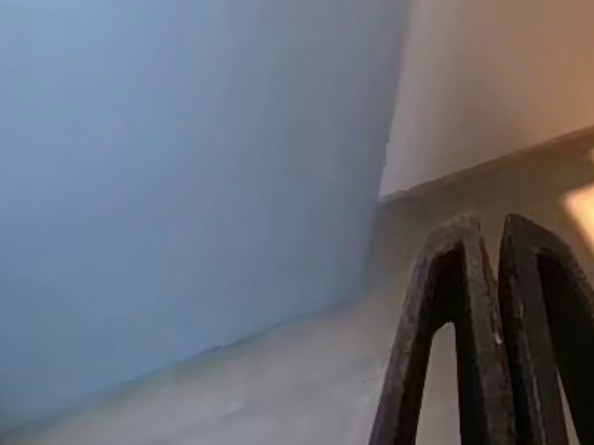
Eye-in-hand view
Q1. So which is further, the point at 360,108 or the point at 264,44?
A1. the point at 360,108

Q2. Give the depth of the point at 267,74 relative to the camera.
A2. roughly 29.8 in

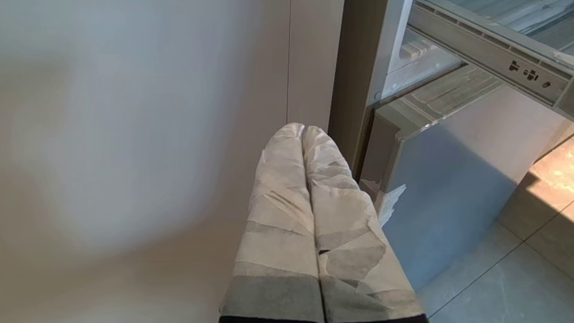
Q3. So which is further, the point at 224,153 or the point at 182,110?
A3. the point at 224,153

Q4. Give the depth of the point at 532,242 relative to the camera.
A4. roughly 49.6 in

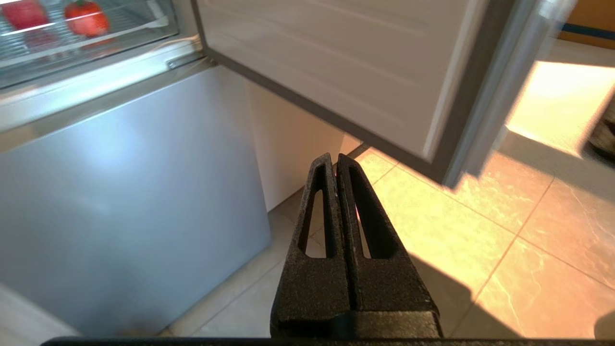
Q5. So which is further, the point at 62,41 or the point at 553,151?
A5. the point at 62,41

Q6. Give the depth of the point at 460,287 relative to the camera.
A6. roughly 43.1 in

